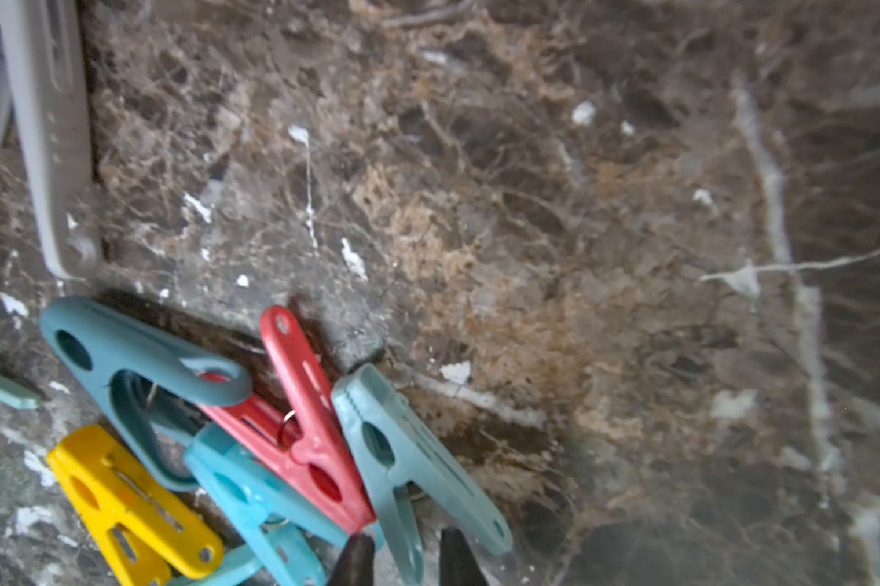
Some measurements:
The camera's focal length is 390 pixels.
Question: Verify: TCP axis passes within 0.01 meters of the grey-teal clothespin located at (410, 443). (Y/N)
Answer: N

